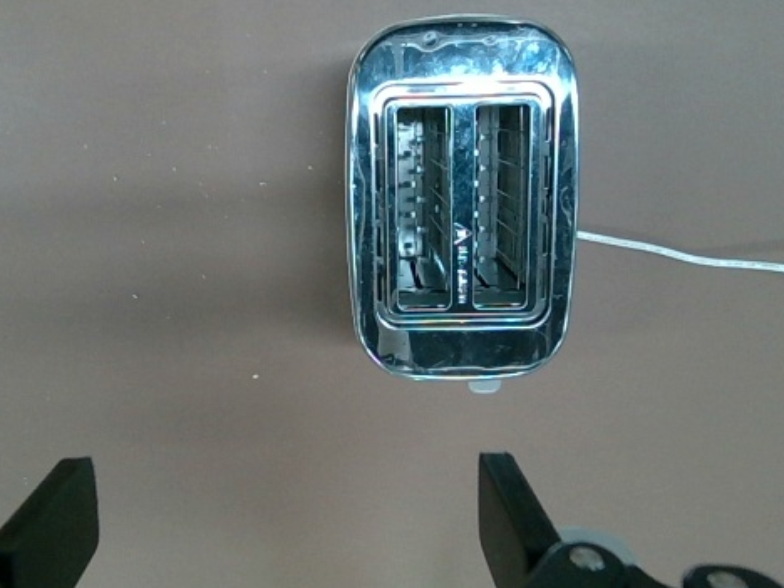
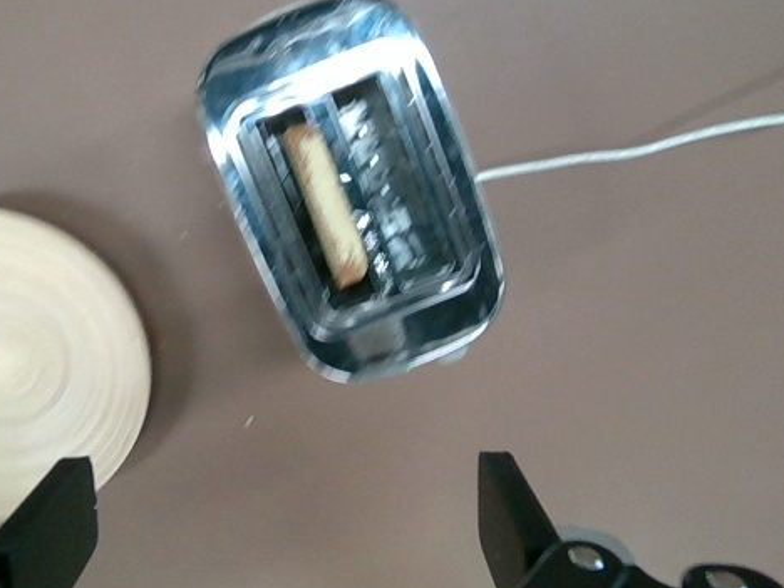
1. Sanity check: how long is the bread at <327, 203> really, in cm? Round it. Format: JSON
{"estimate_cm": 11}
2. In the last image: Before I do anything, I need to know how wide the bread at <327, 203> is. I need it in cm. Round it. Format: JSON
{"estimate_cm": 3}
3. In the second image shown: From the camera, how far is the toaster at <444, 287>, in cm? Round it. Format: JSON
{"estimate_cm": 43}
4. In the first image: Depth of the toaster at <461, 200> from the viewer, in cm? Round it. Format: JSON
{"estimate_cm": 44}
